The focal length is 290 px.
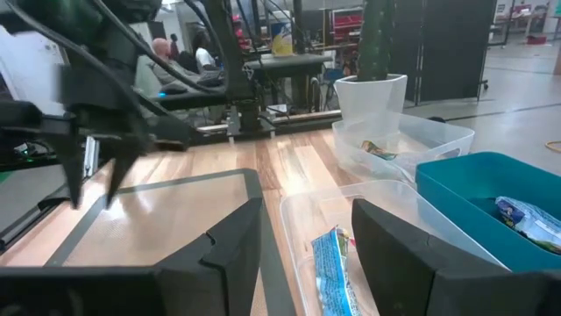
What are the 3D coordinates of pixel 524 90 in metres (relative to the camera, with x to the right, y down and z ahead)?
(3.248, -0.917, 3.788)

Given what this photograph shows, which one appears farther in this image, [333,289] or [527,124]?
[527,124]

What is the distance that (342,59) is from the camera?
3614mm

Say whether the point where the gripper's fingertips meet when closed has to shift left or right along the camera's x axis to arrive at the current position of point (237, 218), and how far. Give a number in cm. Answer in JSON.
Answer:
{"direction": "left", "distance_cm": 2.4}

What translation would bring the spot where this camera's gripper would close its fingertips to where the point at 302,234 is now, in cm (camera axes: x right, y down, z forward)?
(1.6, 8.0, 26.4)

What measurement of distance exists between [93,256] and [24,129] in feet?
0.60

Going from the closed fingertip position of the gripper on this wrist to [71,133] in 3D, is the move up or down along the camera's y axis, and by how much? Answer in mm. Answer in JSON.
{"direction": "up", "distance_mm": 43}

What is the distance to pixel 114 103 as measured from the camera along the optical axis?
10.60 inches

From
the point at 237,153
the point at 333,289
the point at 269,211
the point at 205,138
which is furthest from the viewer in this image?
the point at 205,138

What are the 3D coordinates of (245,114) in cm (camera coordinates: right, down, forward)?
(-9.5, -11.4, 73.3)

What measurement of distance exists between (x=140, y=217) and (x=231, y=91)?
35.5cm

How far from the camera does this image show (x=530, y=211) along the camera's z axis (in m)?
0.32

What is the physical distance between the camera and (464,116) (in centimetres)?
319.3

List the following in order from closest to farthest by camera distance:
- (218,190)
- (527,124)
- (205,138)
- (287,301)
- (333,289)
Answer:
(333,289) → (287,301) → (218,190) → (205,138) → (527,124)

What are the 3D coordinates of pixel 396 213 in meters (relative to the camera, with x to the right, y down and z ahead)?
(0.158, 0.076, 0.394)

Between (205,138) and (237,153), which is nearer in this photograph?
(237,153)

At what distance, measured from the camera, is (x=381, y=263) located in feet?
0.27

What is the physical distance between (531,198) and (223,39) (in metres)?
0.59

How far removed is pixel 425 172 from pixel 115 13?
417mm

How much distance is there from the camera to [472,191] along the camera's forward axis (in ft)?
1.32

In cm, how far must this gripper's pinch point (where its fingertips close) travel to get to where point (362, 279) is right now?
22.5

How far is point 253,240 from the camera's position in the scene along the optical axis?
0.281ft

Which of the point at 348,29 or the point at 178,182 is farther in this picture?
the point at 348,29

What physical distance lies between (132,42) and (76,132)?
11.5 cm

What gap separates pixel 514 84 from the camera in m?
4.10

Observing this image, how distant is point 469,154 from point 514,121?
3.33m

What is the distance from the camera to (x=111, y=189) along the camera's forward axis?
11.71 inches
